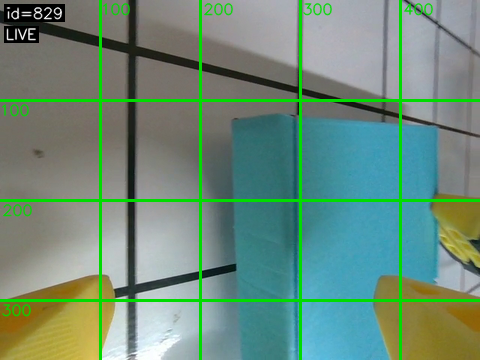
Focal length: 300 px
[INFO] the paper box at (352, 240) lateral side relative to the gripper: right
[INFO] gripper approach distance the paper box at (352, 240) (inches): 1.9
